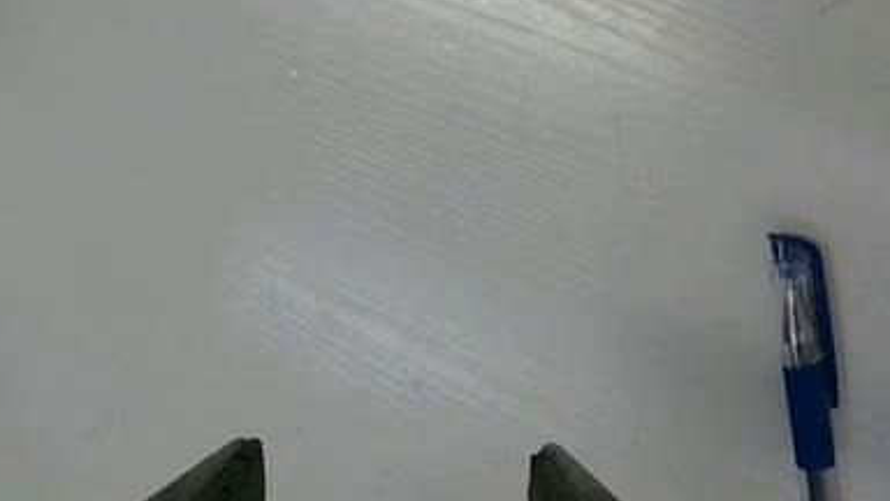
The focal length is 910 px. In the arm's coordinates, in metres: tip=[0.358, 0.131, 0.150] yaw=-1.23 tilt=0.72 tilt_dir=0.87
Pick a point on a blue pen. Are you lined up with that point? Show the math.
Blue pen: pixel (812, 369)
Spot straight below the gripper: (597, 304)
Error right in the image ~ 0.060 m
Error up in the image ~ -0.013 m
Image right, in the arm's axes = (cos(yaw), sin(yaw)) = (cos(-1.23), sin(-1.23)) = (0.334, -0.942)
Image up, in the arm's axes = (-sin(yaw), cos(yaw)) = (0.942, 0.334)
Move = error right * image right + error up * image up = 0.060 * (0.334, -0.942) + (-0.013) * (0.942, 0.334) = (0.008, -0.061) m
Goal = tip + move = (0.358, 0.131) + (0.008, -0.061) = (0.366, 0.070) m
Length of the move = sqrt(0.008**2 + (-0.061)**2) = 0.062 m
Lined up (within 0.02 m)? 0.062 >= 0.02, so no
